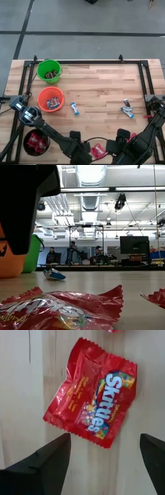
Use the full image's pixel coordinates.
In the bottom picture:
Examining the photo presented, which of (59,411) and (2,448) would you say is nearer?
(59,411)

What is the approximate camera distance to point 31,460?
66mm

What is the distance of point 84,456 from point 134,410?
7.0cm

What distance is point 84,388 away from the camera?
0.127 m

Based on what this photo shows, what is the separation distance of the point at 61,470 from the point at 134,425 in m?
0.091

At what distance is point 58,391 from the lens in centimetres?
13.2

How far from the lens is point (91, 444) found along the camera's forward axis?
0.504 feet

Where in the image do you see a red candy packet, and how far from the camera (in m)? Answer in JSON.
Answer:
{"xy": [91, 392], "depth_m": 0.127}

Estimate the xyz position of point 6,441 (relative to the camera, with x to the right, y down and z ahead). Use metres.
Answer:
(-0.079, 0.030, 0.160)

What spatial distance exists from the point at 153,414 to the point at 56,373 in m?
0.102

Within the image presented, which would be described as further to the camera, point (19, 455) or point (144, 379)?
point (19, 455)

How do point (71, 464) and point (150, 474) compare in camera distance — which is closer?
point (150, 474)

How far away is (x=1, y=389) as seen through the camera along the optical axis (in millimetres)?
147

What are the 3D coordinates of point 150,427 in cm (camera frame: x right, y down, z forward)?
(6.8, 1.5, 14.5)

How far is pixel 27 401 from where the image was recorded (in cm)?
14.8

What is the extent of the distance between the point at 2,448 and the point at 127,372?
148 mm

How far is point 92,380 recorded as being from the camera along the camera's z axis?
0.125 meters

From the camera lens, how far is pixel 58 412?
134mm
